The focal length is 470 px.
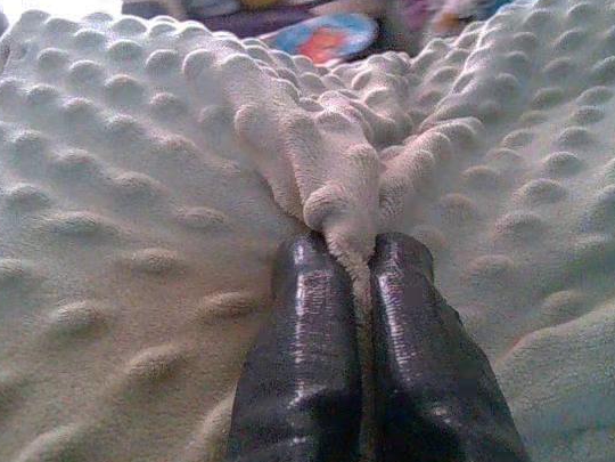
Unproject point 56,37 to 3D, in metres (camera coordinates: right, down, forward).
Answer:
(-0.080, -0.061, 0.148)

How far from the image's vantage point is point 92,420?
7.2cm

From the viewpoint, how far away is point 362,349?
0.244 ft

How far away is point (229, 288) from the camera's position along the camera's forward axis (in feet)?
0.320

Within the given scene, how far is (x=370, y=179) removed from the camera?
0.334 feet

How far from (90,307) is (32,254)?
1.8cm

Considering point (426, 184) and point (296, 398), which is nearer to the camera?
point (296, 398)

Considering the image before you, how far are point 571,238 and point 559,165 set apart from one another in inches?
1.12

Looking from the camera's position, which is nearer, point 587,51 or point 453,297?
point 453,297

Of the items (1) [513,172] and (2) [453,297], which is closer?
(2) [453,297]

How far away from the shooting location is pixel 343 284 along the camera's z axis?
0.244 feet

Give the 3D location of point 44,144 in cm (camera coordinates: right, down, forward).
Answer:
(-6.6, -2.2, 11.8)

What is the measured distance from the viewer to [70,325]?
0.271ft

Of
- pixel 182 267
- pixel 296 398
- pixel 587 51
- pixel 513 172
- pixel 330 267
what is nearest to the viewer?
pixel 296 398

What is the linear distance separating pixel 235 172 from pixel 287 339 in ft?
0.206

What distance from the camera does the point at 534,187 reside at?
4.54 inches

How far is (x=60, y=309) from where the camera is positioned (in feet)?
0.278

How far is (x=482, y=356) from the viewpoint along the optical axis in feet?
0.219

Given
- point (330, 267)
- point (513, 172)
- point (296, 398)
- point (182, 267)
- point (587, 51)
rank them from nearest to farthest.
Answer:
point (296, 398), point (330, 267), point (182, 267), point (513, 172), point (587, 51)

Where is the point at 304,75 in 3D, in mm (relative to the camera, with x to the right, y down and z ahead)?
(-1, -57, 170)

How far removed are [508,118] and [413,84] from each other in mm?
43

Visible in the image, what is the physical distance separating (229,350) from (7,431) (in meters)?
0.036

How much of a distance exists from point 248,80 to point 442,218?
0.064 metres
